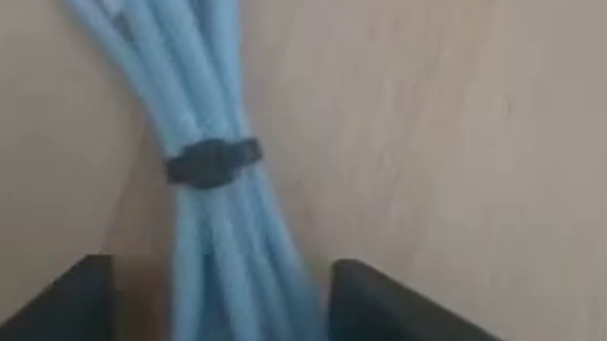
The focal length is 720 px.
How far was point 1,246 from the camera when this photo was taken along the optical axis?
3.88 inches

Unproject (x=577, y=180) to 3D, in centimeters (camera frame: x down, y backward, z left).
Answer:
(0.2, -12.9, -4.4)

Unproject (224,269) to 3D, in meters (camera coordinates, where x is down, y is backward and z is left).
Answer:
(0.013, -0.095, 0.011)

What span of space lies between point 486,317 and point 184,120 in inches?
2.48

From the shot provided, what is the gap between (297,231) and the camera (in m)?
0.11

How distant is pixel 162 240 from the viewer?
10.4 centimetres

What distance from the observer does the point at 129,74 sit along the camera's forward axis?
9.4 cm

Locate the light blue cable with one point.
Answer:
(180, 138)

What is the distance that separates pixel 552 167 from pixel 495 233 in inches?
0.58

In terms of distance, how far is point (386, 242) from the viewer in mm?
119

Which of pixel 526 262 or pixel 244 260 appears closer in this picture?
pixel 244 260

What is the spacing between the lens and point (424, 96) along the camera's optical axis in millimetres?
120

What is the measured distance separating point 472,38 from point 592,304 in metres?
0.05

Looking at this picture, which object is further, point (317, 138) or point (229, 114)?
point (317, 138)

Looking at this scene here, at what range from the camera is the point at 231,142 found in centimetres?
9.5

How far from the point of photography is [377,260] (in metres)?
0.12
